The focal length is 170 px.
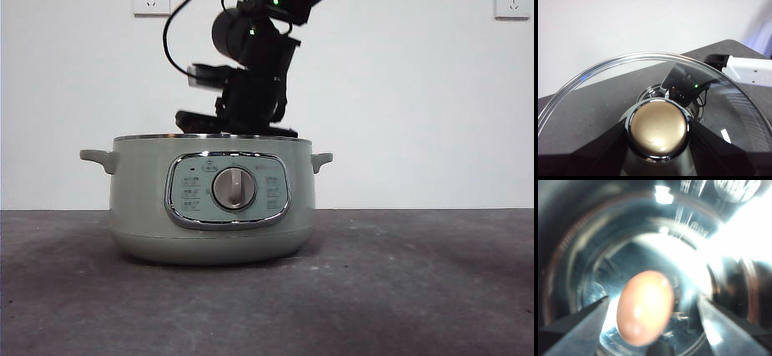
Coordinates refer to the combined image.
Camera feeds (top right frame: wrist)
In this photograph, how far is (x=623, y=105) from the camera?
2.508 ft

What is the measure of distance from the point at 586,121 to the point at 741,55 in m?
0.94

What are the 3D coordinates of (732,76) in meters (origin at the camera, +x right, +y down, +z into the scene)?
(0.168, -0.027, 0.375)

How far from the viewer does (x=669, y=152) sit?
93 mm

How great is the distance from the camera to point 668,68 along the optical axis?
0.96 meters

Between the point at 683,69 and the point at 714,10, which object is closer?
the point at 683,69

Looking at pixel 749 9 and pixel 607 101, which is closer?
pixel 607 101

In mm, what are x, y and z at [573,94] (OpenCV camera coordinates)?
(-419, 32, 832)

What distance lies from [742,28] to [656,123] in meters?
1.32

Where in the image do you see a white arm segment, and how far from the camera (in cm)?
[750,73], 35.4 cm

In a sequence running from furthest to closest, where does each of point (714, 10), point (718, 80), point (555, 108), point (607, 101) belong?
point (714, 10)
point (607, 101)
point (718, 80)
point (555, 108)

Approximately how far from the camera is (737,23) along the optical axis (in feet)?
3.73

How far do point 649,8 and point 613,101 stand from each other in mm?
474

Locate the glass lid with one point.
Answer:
[593,92]

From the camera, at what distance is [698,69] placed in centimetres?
22.8

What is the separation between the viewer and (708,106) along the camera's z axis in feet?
2.41

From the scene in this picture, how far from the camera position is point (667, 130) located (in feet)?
0.33

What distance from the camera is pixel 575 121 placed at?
70.9 cm

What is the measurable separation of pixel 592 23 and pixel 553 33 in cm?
15.5
